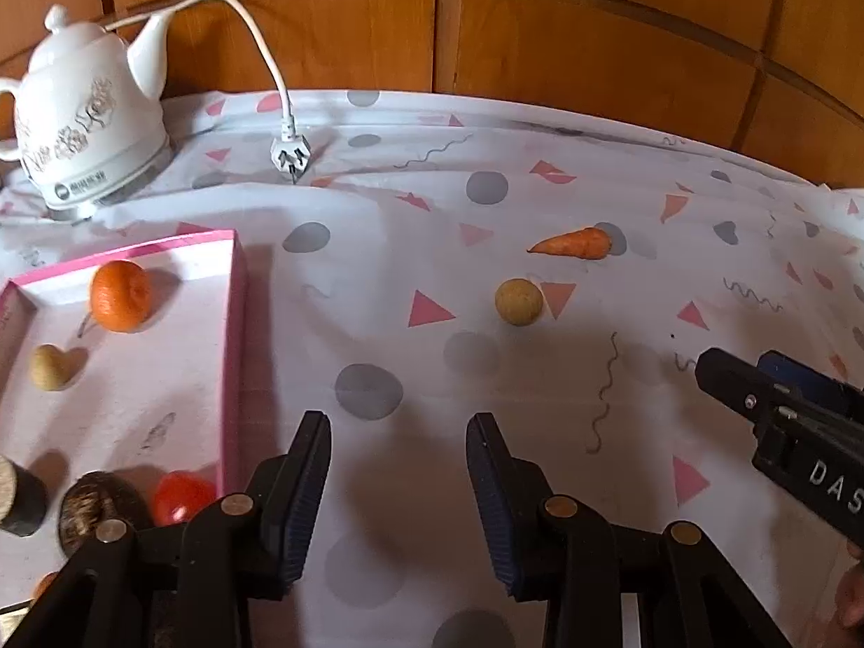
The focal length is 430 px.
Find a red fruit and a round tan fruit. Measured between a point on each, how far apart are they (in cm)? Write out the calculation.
Red fruit: at (182, 497), depth: about 13.2 cm
Round tan fruit: at (518, 301), depth: about 21.8 cm
Offset across the image: about 15.9 cm
Depth offset = 21.8 - 13.2 = 8.6 cm
Distance = sqrt(offset across the image^2 + depth offset^2) = sqrt(15.9^2 + 8.6^2) = 18.1 cm
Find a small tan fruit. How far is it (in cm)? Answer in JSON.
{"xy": [50, 366], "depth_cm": 17.6}
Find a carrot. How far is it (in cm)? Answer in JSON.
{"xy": [572, 243], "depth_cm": 26.8}
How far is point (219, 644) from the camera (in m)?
0.04
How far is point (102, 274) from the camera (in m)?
0.19
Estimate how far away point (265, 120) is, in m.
0.39
